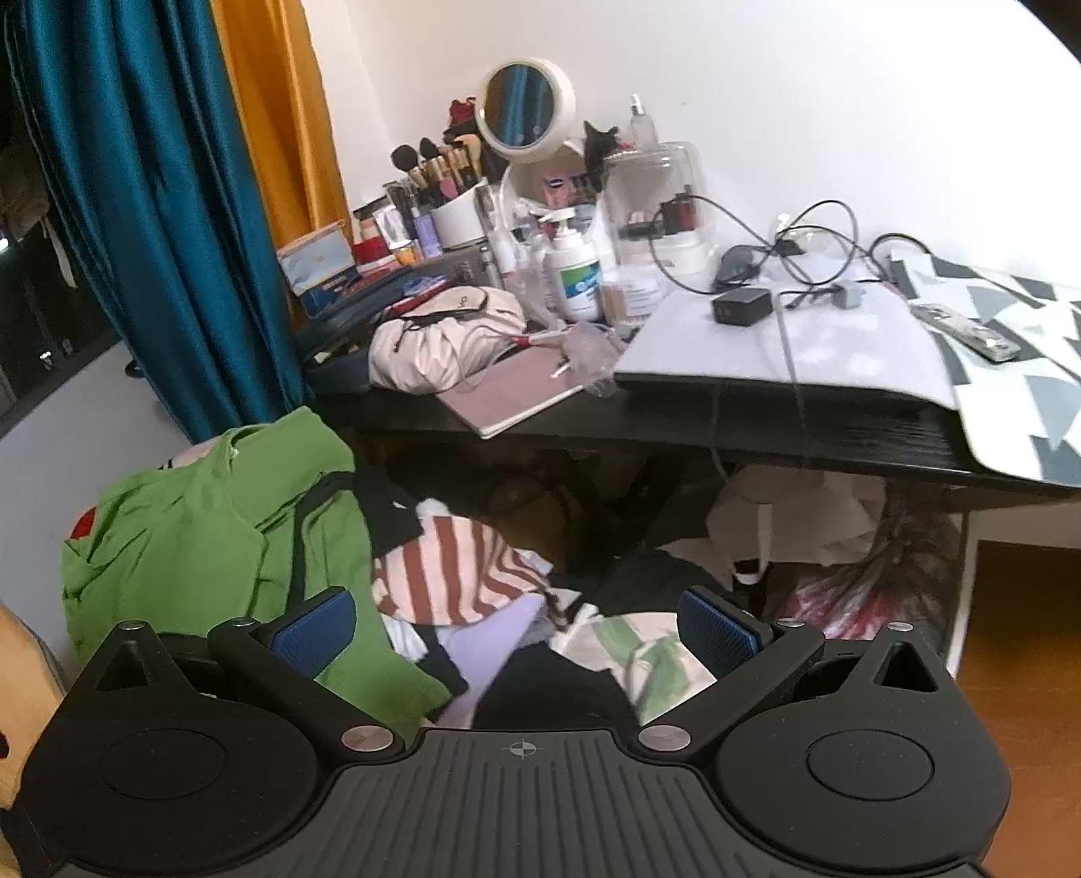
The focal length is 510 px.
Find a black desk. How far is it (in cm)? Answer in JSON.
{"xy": [776, 432], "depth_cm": 44.1}
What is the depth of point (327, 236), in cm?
88.1
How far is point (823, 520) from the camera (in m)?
0.731
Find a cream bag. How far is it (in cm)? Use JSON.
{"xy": [445, 337], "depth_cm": 69.7}
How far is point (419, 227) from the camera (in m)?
0.918
